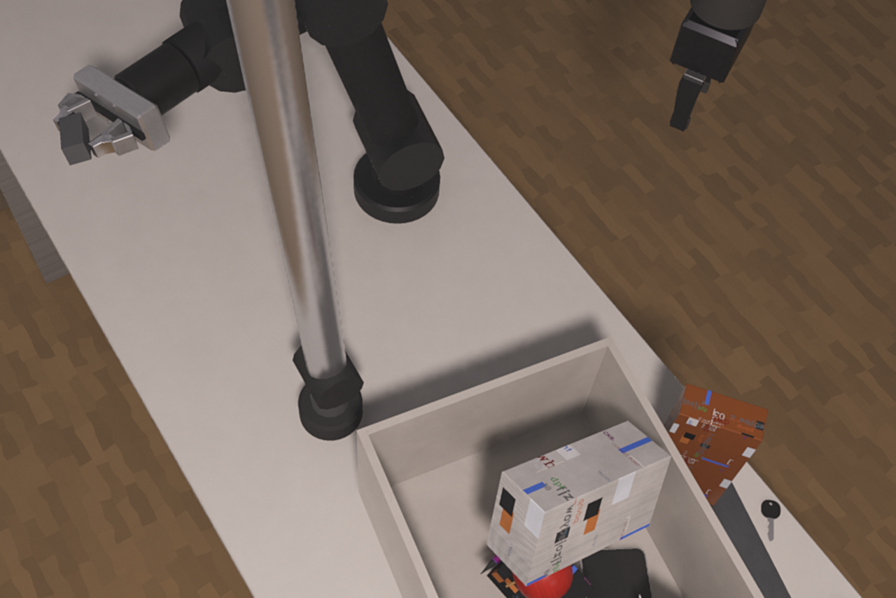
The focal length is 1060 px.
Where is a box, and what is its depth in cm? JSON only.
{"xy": [715, 436], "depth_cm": 112.1}
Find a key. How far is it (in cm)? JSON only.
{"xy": [771, 515], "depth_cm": 125.1}
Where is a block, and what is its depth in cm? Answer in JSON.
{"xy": [75, 138], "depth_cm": 114.0}
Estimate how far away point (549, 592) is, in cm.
104.4
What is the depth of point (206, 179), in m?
1.464
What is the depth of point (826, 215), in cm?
240.4
